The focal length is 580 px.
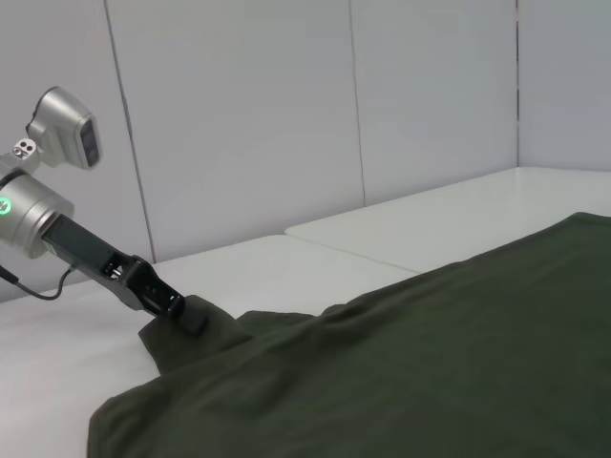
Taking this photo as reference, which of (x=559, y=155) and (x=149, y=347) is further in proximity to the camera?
(x=559, y=155)

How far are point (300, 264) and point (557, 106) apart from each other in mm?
660

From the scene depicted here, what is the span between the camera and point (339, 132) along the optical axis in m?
0.961

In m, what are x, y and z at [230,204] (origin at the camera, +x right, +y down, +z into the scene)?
(-0.122, -0.039, 0.877)

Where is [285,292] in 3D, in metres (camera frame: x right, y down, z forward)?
(-0.027, 0.068, 0.631)

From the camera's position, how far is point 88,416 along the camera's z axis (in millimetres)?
424

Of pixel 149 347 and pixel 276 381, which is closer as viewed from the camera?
pixel 276 381

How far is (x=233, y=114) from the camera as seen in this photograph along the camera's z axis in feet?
2.795

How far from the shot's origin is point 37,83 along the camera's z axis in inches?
27.84

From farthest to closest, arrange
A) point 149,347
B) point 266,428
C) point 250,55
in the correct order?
point 250,55 → point 149,347 → point 266,428

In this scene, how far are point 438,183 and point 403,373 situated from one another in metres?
0.723

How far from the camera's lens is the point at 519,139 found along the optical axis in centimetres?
117.8

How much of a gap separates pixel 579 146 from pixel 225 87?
663mm

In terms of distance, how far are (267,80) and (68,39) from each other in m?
0.280

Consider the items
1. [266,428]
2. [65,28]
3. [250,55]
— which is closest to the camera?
[266,428]

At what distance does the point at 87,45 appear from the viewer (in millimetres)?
730

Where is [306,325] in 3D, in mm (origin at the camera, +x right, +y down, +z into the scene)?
(-3, 83, 503)

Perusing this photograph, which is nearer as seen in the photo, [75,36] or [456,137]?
[75,36]

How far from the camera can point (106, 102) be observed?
754 millimetres

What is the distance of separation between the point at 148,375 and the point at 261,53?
1.782 feet

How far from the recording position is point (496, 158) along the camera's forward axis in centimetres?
116.8

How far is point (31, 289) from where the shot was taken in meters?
0.741

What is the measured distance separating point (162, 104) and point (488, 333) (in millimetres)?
535
